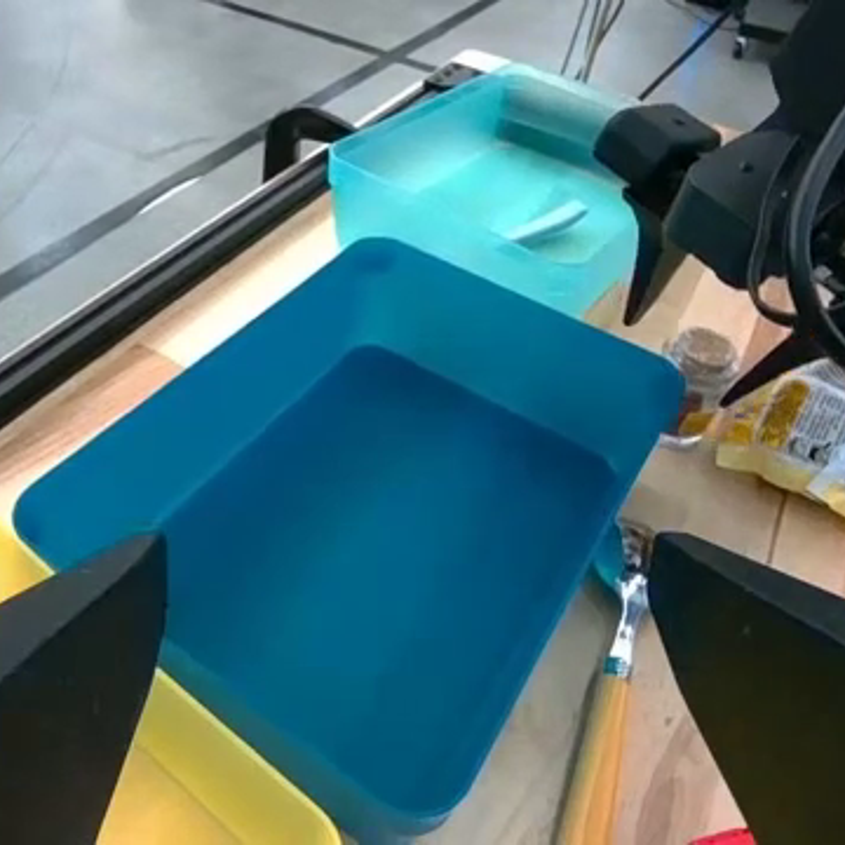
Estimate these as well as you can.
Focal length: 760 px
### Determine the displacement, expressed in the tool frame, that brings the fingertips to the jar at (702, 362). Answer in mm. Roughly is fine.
right by 172, then down by 45, then forward by 283

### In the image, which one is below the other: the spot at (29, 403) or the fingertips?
the fingertips

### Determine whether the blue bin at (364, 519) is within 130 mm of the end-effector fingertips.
no

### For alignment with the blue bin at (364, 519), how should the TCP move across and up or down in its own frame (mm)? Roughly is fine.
left by 2, then down by 111

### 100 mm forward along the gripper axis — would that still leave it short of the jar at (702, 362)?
yes

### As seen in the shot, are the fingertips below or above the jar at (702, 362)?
below

